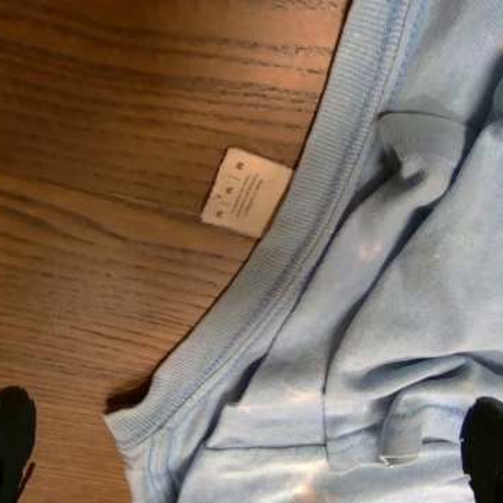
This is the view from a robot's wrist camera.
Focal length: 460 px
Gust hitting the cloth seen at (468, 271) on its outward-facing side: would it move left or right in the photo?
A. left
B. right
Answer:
A
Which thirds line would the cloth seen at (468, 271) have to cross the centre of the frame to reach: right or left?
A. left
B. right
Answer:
A
